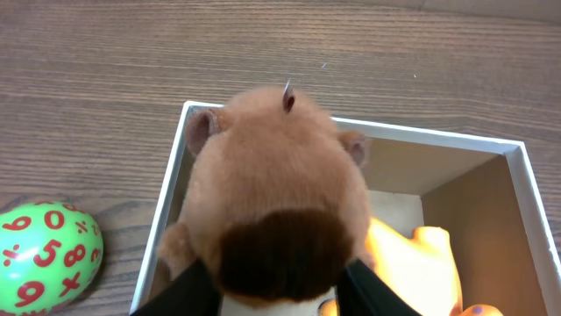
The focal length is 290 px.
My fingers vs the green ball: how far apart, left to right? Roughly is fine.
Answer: left by 5 inches
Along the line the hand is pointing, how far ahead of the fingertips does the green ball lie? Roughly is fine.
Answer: 2 inches
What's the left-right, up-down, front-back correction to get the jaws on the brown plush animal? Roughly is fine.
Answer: left by 0 inches, then up by 1 inch, then back by 1 inch
